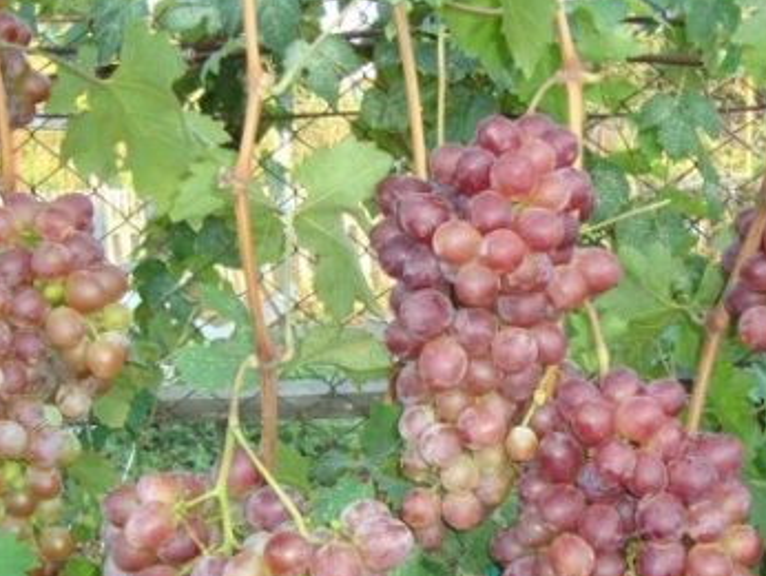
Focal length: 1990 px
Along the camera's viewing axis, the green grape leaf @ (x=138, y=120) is 122 cm out.
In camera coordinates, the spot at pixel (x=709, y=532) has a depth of 98 cm.
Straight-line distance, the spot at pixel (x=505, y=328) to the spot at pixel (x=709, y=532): 14 cm.
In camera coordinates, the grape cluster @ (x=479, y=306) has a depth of 97 cm.
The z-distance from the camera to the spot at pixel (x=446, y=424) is 98 cm.
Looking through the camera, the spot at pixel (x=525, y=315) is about 97 cm away.
